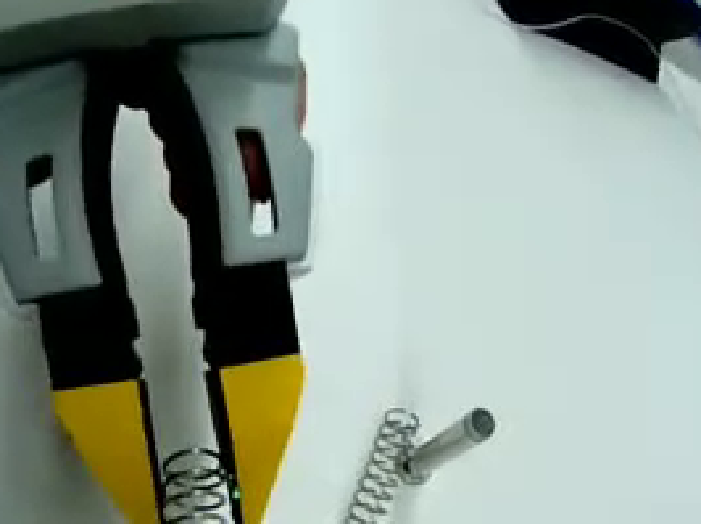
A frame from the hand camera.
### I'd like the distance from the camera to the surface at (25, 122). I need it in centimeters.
11.2

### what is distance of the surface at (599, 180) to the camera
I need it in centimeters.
40.2

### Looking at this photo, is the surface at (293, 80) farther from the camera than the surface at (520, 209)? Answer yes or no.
No

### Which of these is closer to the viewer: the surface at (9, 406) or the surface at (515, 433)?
surface at (9, 406)

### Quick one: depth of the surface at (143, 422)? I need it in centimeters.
11.7

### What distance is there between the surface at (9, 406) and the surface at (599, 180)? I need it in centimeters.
41.4

